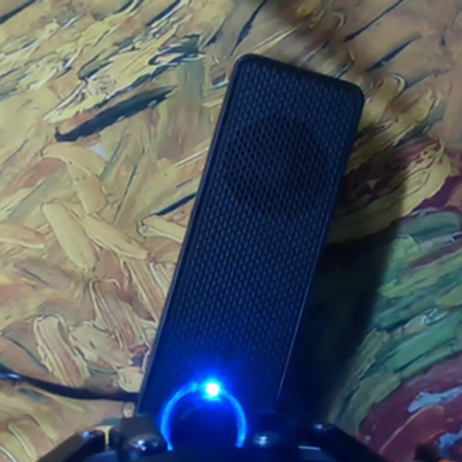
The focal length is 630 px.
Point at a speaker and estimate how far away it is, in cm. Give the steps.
Location: (286, 131)
Edges: (210, 395), (303, 69)
Span in pixels = sqrt((303 - 210)**2 + (395 - 69)**2) = 339 px
Actual span ~ 14.3 cm
Distance from the camera = focal length * actual span / span in pixels = 630 * 14.3 / 339 = 26.6 cm
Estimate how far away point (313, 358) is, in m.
0.32
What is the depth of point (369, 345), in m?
0.32
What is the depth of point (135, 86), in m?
0.32
